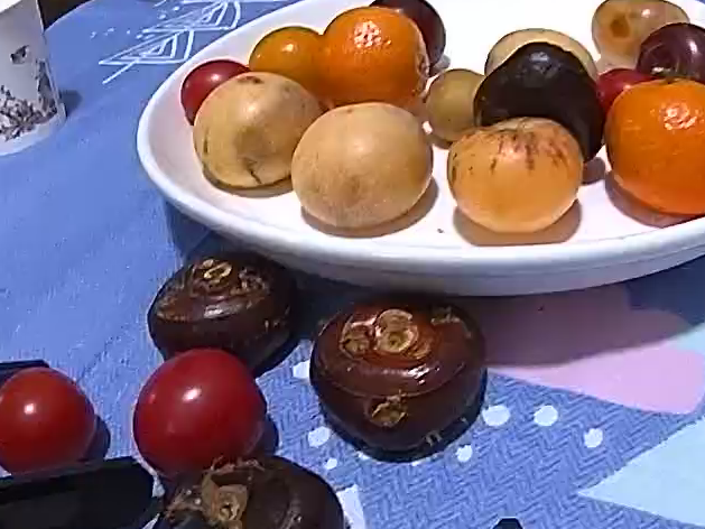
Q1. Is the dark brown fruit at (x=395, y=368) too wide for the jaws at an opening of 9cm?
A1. no

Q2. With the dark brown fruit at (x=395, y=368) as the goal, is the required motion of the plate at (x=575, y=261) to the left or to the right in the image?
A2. left

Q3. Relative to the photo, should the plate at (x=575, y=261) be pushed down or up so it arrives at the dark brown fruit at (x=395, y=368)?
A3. down

